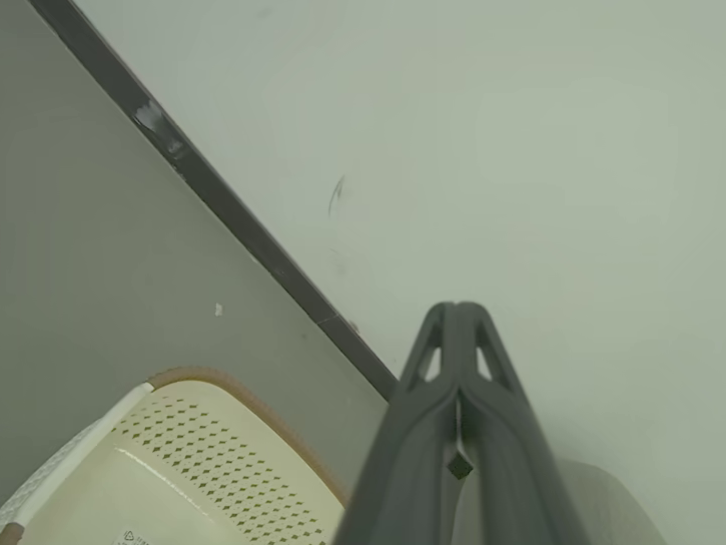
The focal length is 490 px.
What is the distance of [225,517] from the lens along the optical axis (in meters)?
0.522

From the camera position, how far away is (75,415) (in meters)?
0.476

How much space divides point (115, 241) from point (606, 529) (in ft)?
2.077

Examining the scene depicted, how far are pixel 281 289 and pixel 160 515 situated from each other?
31.0cm

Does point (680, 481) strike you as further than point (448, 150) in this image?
Yes

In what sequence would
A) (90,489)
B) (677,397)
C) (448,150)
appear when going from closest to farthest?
(90,489) < (448,150) < (677,397)

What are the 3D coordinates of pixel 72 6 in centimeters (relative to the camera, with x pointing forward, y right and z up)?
(57.8, -32.0, 29.5)

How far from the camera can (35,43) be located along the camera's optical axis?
57.0 centimetres

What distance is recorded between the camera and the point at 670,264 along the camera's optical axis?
1.692 feet

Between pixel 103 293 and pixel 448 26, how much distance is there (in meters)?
0.429

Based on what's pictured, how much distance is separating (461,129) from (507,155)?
58 millimetres

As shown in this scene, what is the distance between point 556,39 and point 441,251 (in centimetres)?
28.2

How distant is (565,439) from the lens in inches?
29.07

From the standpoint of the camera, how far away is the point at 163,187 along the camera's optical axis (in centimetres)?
63.2

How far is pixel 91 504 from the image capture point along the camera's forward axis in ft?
1.494

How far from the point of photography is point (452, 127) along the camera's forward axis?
1.686 ft

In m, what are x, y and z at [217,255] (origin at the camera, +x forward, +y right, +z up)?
(0.655, -0.177, 0.022)

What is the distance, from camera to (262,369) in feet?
2.111

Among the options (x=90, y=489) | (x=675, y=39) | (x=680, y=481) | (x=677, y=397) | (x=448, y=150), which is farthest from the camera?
(x=680, y=481)

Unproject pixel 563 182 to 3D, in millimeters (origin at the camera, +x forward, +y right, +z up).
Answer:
(506, 220, 100)

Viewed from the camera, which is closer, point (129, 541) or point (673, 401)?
point (129, 541)

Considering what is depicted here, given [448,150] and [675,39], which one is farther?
[448,150]

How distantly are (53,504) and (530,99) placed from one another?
54.7 cm
